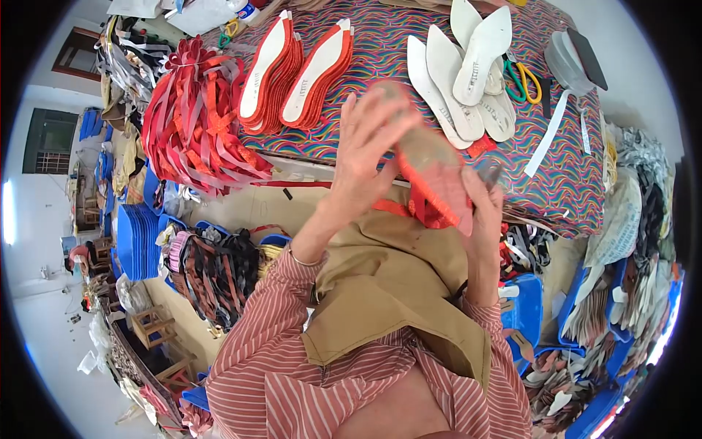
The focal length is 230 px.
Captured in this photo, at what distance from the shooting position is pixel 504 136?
1.048 feet

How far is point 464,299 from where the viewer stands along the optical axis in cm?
33.9

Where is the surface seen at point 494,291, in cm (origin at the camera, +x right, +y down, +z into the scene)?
(22.7, 11.7, 28.2)

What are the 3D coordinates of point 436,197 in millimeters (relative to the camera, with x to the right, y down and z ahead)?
(94, -20, 229)

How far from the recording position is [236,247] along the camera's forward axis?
1.048 metres

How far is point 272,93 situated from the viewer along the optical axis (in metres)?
0.376

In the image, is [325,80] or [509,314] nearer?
[325,80]

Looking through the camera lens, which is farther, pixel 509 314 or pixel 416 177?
pixel 509 314

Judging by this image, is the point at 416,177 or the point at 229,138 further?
the point at 229,138

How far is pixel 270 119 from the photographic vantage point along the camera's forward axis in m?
0.390

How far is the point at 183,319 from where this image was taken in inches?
65.20

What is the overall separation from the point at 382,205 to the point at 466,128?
0.233m

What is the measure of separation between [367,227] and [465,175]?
278 mm

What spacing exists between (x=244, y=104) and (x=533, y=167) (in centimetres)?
56.6

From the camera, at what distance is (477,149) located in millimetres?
349

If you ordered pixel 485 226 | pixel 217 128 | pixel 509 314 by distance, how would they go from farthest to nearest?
pixel 509 314
pixel 217 128
pixel 485 226

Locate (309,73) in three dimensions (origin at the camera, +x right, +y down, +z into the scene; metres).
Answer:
(-0.075, -0.273, 0.365)

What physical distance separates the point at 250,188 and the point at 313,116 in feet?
3.375

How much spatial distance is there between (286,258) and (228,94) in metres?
0.441

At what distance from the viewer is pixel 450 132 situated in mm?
351

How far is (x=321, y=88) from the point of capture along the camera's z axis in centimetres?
38.6

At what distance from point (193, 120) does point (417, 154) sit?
522 millimetres

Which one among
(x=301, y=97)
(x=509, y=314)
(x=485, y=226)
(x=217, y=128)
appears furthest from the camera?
(x=509, y=314)
